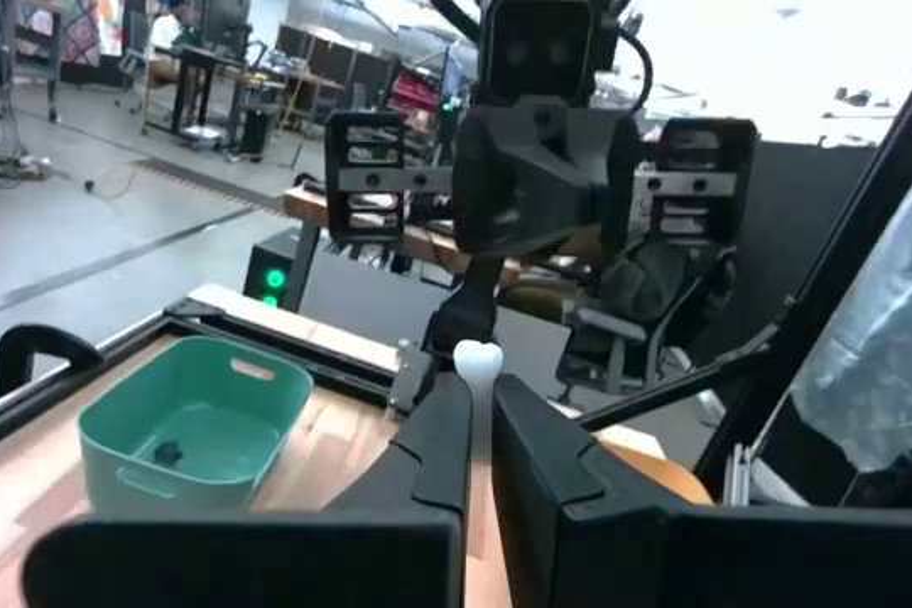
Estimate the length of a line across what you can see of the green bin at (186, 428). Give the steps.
True size ≈ 20.1 cm
Opposite edges: (80, 429), (294, 422)
Size in the image = √((294 − 80)² + (429 − 422)²) = 214 px
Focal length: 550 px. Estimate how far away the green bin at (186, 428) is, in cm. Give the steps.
Depth = focal length × true size ÷ size in the image = 550 × 20.1 ÷ 214 = 51.7 cm
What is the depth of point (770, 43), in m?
4.15
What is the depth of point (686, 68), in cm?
477.2
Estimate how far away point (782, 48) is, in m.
4.08
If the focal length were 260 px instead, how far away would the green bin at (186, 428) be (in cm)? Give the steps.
Depth = focal length × true size ÷ size in the image = 260 × 20.1 ÷ 214 = 24.4 cm
